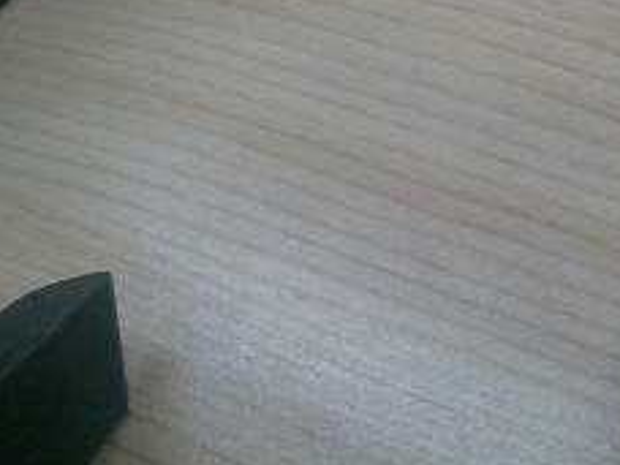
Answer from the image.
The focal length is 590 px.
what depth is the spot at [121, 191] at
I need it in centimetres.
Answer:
Looks like 11.9 centimetres.
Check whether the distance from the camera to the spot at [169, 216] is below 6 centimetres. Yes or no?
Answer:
No
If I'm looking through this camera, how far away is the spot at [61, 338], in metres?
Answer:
Depth: 0.071 metres.
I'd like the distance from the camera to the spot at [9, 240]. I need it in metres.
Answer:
The spot at [9, 240] sits about 0.115 metres away.
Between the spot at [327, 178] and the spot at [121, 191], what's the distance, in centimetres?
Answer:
My estimate is 4.0 centimetres.
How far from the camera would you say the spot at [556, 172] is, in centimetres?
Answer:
About 11.4 centimetres from the camera.
